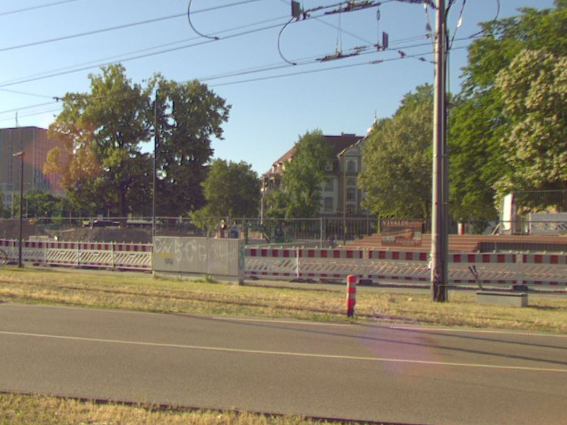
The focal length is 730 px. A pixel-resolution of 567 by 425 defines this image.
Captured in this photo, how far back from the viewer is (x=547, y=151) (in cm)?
4791

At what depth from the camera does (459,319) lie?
1503cm

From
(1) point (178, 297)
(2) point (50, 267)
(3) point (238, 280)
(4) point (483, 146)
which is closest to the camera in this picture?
(1) point (178, 297)

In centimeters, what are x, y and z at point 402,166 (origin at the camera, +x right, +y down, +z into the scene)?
(1186, -466, 8061)

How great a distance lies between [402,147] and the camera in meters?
81.8

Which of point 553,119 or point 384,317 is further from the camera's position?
point 553,119

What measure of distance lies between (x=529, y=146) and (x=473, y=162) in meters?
11.2

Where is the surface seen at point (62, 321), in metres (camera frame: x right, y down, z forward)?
(-3.59, 1.74, 11.48)

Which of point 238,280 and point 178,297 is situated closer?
point 178,297

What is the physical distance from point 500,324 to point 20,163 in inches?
787

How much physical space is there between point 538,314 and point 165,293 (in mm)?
8305

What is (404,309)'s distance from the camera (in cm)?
1640

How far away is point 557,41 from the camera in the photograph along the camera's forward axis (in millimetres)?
54860

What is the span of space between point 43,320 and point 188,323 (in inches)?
92.7

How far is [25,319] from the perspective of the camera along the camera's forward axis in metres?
11.4

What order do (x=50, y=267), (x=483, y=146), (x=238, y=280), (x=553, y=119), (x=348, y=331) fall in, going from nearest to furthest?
1. (x=348, y=331)
2. (x=238, y=280)
3. (x=50, y=267)
4. (x=553, y=119)
5. (x=483, y=146)

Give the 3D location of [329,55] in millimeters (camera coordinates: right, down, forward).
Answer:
(944, -3405, 16879)

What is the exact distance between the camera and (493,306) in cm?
1770

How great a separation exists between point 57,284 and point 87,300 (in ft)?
15.6

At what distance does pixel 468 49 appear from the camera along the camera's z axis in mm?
60084

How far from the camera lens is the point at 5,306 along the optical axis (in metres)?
13.2

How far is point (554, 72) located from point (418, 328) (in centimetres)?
3955

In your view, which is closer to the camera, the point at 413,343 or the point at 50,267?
the point at 413,343
